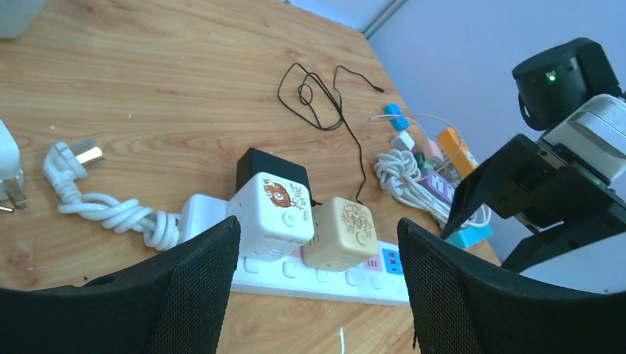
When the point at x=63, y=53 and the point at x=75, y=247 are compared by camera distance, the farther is the point at x=63, y=53.
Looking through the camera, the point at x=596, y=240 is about 26 centimeters away.
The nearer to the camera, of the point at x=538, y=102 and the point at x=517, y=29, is the point at x=538, y=102.
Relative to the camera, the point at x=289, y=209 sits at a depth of 27 centimeters.
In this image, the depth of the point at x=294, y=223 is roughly 26 centimeters.
